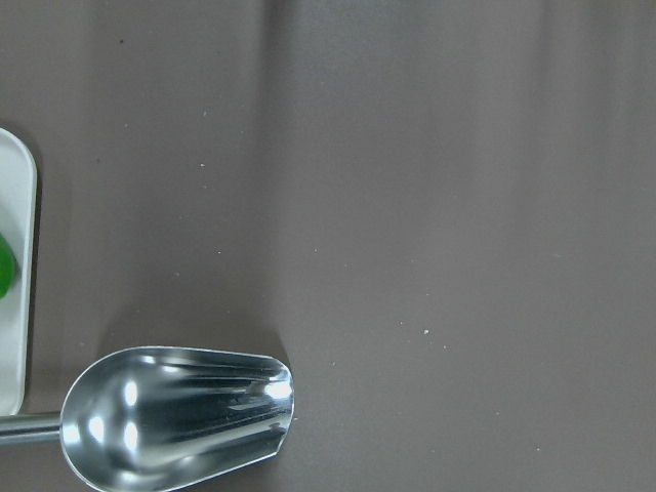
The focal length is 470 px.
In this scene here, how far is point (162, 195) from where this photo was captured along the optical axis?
13.54 inches

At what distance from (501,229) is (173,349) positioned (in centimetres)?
24.6

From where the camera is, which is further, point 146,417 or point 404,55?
point 404,55

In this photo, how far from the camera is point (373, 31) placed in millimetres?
343

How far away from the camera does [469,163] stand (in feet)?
1.137

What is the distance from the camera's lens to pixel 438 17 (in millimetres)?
344

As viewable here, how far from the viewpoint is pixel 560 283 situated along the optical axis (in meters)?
0.350

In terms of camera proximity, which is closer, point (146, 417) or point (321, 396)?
point (146, 417)

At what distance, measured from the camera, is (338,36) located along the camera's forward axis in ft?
1.126

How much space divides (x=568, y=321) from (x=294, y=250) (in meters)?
0.209

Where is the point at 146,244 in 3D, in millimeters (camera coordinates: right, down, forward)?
(-133, 0, 345)

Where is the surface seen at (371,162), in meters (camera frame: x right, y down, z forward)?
(0.031, -0.060, 0.346)

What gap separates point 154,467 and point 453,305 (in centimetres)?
23.4

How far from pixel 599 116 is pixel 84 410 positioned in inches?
16.12

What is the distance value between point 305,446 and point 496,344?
159 mm

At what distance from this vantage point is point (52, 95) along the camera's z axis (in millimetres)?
341

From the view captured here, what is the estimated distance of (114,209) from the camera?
0.344 m

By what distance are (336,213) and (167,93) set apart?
15.0 cm

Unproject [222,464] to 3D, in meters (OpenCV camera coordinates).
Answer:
(-0.073, 0.152, 0.326)

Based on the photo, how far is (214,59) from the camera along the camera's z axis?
342 millimetres
